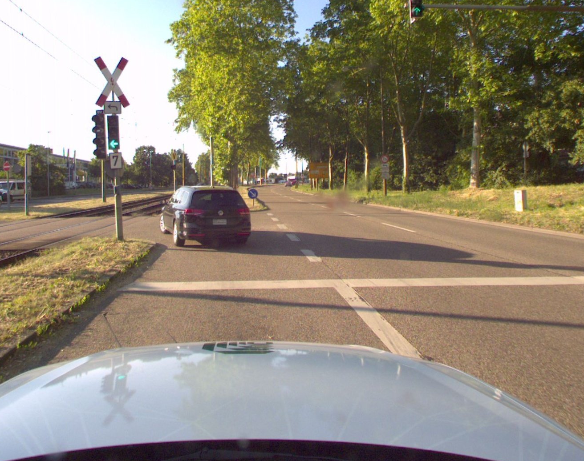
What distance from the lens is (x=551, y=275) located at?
7640 millimetres

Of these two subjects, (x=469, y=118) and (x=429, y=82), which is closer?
(x=469, y=118)

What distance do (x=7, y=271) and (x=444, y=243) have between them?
950cm

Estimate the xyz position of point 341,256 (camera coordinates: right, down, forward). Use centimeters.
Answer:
(91, 48, 901)

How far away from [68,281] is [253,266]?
10.4ft

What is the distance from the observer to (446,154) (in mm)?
48440

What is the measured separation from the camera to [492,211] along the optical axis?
17638 millimetres

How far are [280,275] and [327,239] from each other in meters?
4.55

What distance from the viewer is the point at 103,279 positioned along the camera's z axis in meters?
6.15

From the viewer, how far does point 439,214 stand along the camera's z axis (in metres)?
21.0

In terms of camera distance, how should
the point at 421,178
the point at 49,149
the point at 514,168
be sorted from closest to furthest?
the point at 514,168
the point at 421,178
the point at 49,149

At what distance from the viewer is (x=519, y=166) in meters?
33.8

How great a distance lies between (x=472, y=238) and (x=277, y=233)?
5.20 m

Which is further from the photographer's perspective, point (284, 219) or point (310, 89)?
point (310, 89)

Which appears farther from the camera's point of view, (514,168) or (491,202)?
(514,168)

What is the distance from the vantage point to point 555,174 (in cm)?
3296

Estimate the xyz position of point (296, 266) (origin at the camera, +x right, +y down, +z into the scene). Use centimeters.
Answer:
(1, 62, 800)

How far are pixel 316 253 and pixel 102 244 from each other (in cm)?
481

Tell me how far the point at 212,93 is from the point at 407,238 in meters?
22.3

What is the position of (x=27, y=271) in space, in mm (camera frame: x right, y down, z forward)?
(-4377, 686, 6691)

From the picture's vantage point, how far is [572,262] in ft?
28.6

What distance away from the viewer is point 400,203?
26472 mm

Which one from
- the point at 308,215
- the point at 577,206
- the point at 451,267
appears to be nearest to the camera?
the point at 451,267
